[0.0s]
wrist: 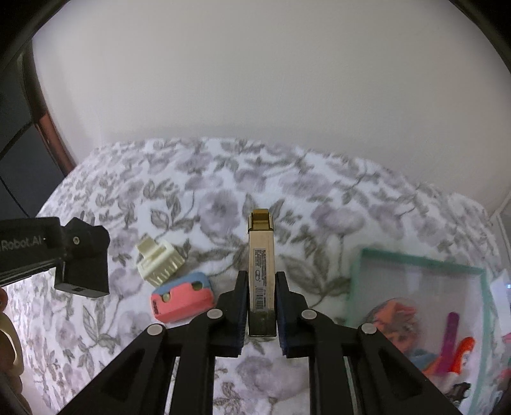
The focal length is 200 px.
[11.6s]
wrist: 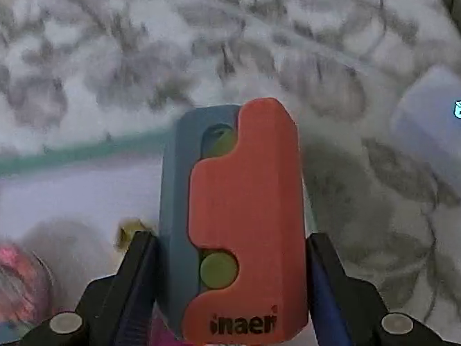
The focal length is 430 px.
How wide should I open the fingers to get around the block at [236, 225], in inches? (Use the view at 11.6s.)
1.6 in
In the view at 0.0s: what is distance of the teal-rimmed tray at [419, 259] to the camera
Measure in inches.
6.4 in
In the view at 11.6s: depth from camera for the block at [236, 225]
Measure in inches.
4.3 in
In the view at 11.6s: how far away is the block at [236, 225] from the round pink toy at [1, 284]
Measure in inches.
6.6 in
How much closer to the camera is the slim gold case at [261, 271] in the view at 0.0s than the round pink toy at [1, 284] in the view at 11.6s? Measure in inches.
3.8 in
